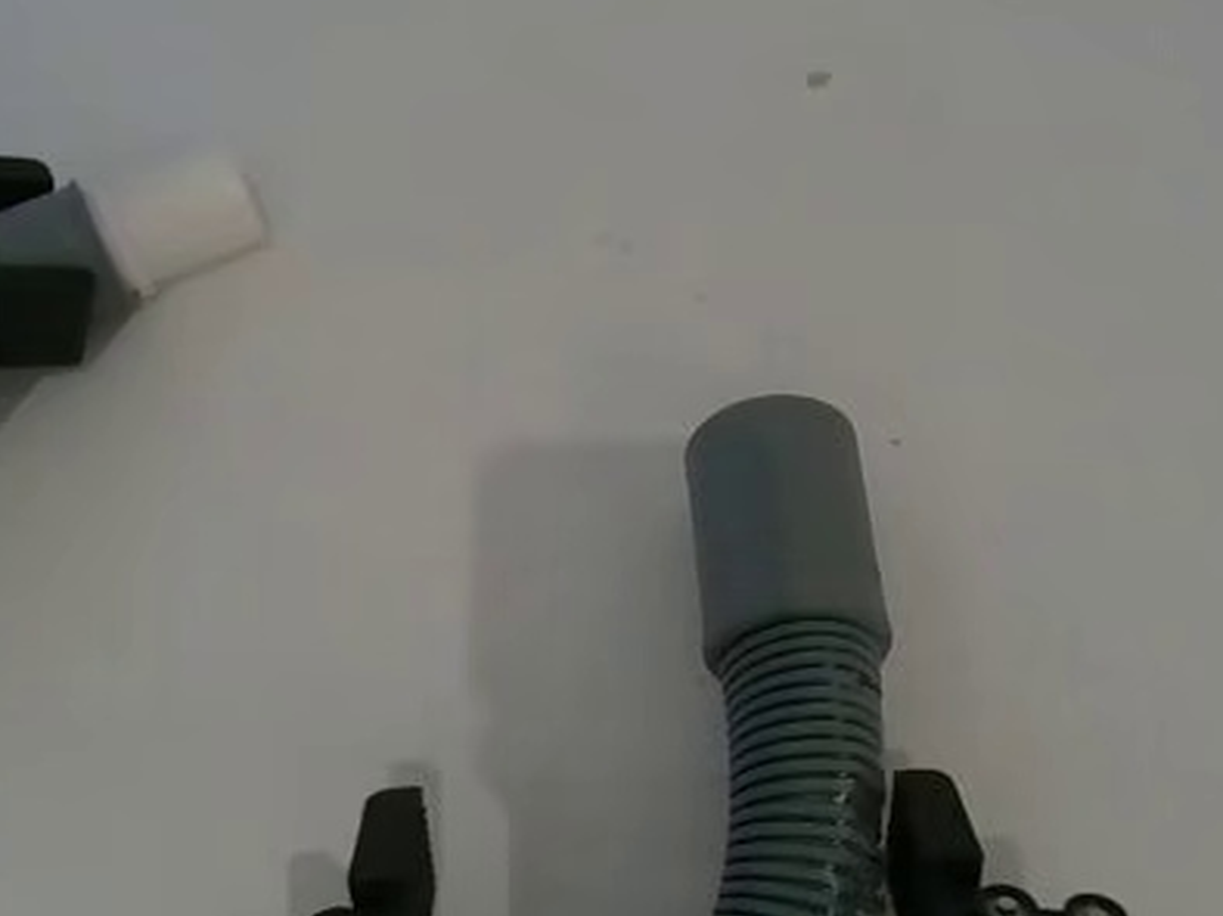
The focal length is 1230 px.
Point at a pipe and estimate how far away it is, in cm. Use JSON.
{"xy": [796, 762], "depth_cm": 16.8}
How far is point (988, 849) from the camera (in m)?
0.186
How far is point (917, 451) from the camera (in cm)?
21.7
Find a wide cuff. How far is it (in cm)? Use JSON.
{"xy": [786, 526], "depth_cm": 17.8}
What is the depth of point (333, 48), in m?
0.273
